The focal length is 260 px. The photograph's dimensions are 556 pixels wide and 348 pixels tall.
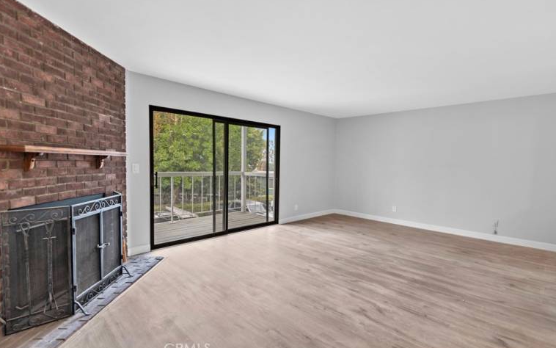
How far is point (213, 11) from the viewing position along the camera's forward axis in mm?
2004

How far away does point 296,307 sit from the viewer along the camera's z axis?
2.36 m

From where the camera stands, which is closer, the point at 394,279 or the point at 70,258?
the point at 70,258

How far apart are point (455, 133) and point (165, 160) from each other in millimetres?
5653

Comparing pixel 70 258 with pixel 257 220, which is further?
pixel 257 220

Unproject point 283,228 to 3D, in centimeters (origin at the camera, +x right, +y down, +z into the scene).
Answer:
(11, 111, 522)

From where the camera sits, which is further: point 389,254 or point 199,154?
point 199,154

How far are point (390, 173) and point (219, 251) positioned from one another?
4216 mm

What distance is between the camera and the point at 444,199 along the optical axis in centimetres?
518

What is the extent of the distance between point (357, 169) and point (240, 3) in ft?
17.2

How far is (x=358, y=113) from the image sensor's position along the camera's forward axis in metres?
6.07

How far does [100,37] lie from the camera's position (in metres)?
2.47

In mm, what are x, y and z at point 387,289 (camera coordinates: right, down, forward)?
(1165, 1227, 2744)

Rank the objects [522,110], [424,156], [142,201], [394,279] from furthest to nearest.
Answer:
[424,156]
[522,110]
[142,201]
[394,279]

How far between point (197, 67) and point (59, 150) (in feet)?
5.95

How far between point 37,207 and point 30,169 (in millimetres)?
304

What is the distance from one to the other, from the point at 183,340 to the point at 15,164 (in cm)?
183

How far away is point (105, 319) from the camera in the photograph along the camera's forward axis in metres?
2.13

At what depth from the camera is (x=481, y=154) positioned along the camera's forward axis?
4.77 meters

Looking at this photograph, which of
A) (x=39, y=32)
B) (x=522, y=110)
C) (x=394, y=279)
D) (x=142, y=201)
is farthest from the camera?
(x=522, y=110)

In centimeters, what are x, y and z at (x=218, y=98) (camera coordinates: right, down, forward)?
(-103, -130, 437)

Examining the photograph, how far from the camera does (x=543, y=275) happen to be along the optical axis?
3.19 meters

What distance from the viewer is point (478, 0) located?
183 centimetres
